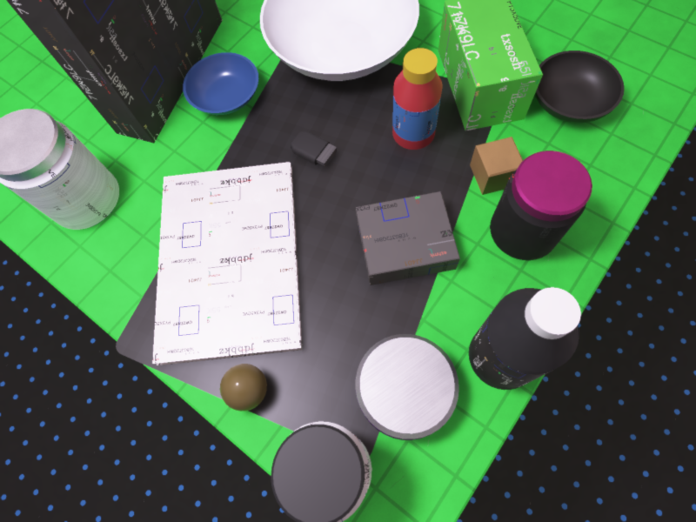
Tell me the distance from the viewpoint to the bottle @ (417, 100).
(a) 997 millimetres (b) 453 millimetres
b

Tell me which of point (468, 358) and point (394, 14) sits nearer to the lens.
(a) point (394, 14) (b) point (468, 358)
b

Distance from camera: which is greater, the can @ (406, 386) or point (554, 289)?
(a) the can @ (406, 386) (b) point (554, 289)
a

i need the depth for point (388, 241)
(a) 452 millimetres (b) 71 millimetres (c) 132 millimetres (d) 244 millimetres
a

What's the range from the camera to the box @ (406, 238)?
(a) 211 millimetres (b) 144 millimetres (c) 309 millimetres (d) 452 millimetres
d

